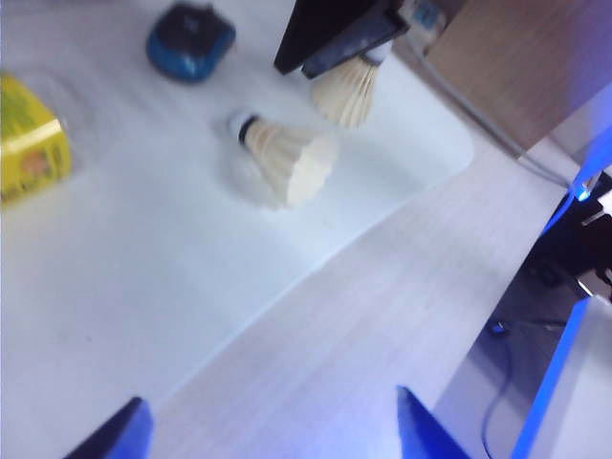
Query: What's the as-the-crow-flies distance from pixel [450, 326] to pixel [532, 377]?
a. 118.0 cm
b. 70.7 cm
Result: a.
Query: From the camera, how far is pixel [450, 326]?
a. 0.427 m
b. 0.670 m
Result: a.
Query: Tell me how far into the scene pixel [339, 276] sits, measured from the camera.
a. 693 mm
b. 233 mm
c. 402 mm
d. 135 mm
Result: c.
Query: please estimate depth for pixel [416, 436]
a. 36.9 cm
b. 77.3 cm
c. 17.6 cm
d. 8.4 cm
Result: d.
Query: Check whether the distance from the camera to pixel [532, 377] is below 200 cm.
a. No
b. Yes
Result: b.
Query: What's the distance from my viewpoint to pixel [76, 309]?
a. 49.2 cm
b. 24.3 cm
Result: b.
